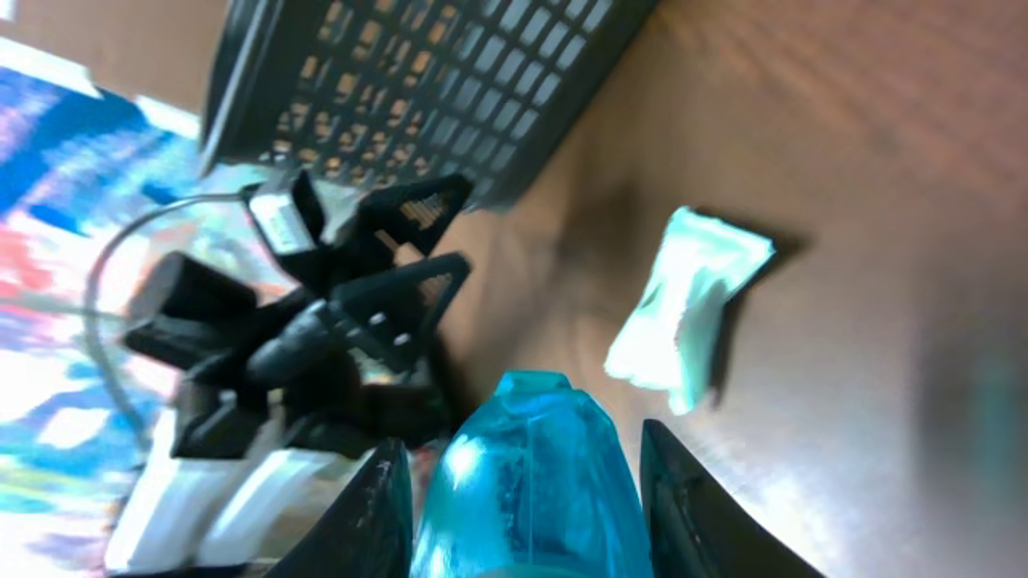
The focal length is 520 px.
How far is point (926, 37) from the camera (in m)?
0.280
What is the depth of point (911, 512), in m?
0.238
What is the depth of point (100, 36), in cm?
74.7
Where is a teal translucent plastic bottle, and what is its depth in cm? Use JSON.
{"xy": [534, 511], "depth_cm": 7.1}
